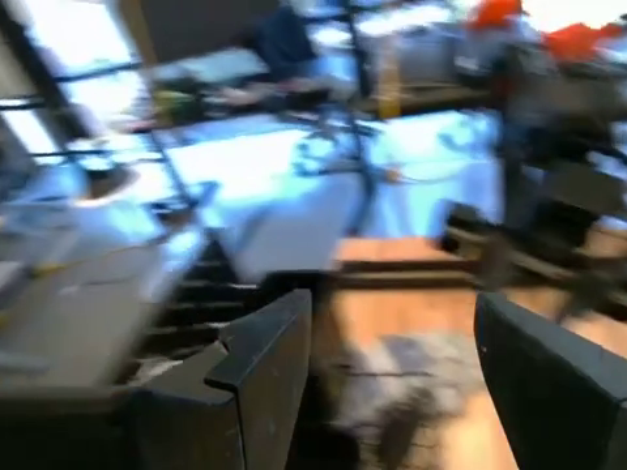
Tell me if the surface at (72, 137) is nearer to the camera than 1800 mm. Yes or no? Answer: no
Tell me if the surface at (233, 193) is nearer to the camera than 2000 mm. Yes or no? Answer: no
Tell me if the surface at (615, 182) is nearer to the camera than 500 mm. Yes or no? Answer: yes
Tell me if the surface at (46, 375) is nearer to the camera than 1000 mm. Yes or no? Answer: no
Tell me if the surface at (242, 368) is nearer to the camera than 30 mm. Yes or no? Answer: no
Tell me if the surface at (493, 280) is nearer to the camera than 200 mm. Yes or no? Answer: no
